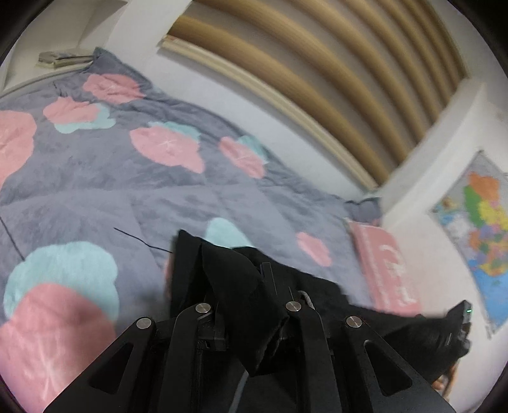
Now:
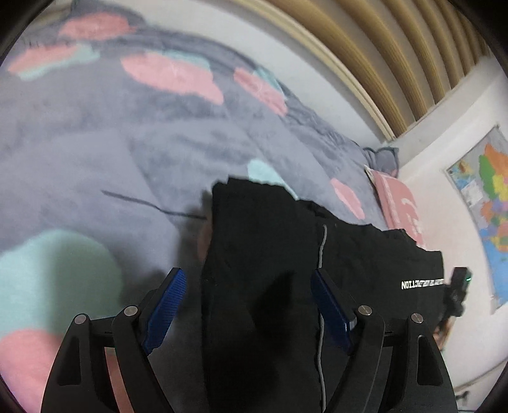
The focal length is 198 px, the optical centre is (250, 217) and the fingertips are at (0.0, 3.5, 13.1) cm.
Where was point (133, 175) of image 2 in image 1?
[131, 221]
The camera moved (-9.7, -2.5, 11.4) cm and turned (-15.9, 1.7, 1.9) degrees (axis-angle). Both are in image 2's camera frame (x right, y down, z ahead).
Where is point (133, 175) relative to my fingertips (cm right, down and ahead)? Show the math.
Same point in image 1: (131, 221)
Lens distortion: too large to triangulate
Estimated depth: about 17.0 cm
Right of the camera: about -11.7 cm
Down from the camera: about -4.2 cm
Offset = (right, down, depth) - fingertips = (-11.7, -4.2, 17.0) - (0.0, 3.5, 13.1) = (-11.7, -7.7, 3.9) cm
If I closed now, would that point be between the fingertips? no
